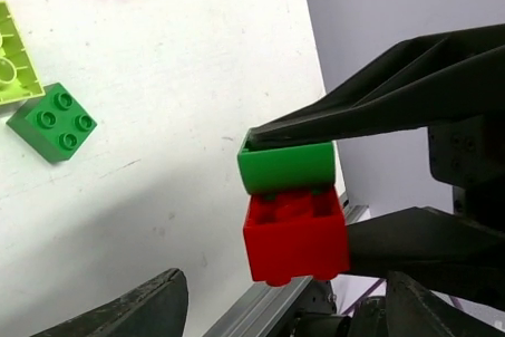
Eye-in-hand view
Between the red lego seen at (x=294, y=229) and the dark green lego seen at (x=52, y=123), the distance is seven inches.
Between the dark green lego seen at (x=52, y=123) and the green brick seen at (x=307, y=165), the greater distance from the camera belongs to the dark green lego.
